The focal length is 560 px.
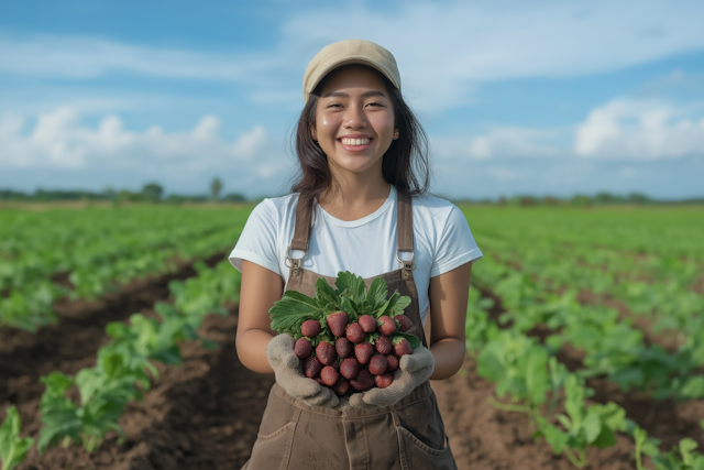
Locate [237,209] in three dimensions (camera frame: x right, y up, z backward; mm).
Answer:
(-13507, 2973, -65688)

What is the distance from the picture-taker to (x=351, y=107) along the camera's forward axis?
5.94 feet

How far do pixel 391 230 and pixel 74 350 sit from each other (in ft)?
17.8

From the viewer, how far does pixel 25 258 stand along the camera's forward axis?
8.52m

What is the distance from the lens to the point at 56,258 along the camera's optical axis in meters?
9.53

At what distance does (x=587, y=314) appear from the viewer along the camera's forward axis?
5.55 meters

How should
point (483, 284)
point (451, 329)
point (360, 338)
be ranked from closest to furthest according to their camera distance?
1. point (360, 338)
2. point (451, 329)
3. point (483, 284)

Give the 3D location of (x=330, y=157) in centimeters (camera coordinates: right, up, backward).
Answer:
(-7, 27, -195)

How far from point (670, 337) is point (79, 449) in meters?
6.42

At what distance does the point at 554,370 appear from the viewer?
3951 millimetres

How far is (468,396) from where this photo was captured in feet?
15.0

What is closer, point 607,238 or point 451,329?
point 451,329

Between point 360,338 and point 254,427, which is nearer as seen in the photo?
point 360,338

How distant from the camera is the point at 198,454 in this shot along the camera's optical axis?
373 cm

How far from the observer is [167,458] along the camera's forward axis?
136 inches

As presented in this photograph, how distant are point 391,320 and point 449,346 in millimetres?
380

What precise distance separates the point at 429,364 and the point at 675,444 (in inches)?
139

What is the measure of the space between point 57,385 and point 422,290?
105 inches

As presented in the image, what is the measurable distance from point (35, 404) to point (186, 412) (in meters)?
1.27

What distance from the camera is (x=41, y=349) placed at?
19.6 ft

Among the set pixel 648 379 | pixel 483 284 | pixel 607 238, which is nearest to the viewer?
pixel 648 379

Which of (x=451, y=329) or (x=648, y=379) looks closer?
(x=451, y=329)

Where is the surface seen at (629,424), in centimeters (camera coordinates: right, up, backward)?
(171, -116, -343)
